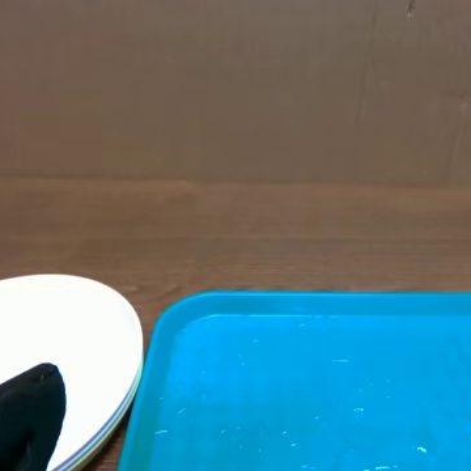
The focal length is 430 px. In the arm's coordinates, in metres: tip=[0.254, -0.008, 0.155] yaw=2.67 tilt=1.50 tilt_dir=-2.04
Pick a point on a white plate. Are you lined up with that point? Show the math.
White plate: pixel (24, 321)
Going straight down, the gripper lands: below the picture
Gap right in the picture ≈ -0.179 m
Gap up in the picture ≈ 0.180 m
Picture right, in the arm's axes = (cos(yaw), sin(yaw)) = (cos(2.67), sin(2.67)) = (-0.891, 0.454)
Picture up, in the arm's axes = (-sin(yaw), cos(yaw)) = (-0.454, -0.891)
Move = gap right × picture right + gap up × picture up = -0.179 × (-0.891, 0.454) + 0.180 × (-0.454, -0.891) = (0.078, -0.242) m
New position = tip + move = (0.254, -0.008) + (0.078, -0.242) = (0.332, -0.250) m
Length of the move = √(0.078² + (-0.242)²) = 0.254 m
Lined up (within 0.02 m)? 0.254 ≥ 0.02, so no
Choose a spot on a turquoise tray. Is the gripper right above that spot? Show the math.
Turquoise tray: pixel (300, 381)
Going straight down, the gripper lands: below the picture
Gap right in the picture ≈ 0.031 m
Gap up in the picture ≈ 0.144 m
Picture right, in the arm's axes = (cos(yaw), sin(yaw)) = (cos(2.67), sin(2.67)) = (-0.891, 0.454)
Picture up, in the arm's axes = (-sin(yaw), cos(yaw)) = (-0.454, -0.891)
Move = gap right × picture right + gap up × picture up = 0.031 × (-0.891, 0.454) + 0.144 × (-0.454, -0.891) = (-0.093, -0.114) m
New position = tip + move = (0.254, -0.008) + (-0.093, -0.114) = (0.161, -0.122) m
Length of the move = √((-0.093)² + (-0.114)²) = 0.147 m
Lined up (within 0.02 m)? 0.147 ≥ 0.02, so no
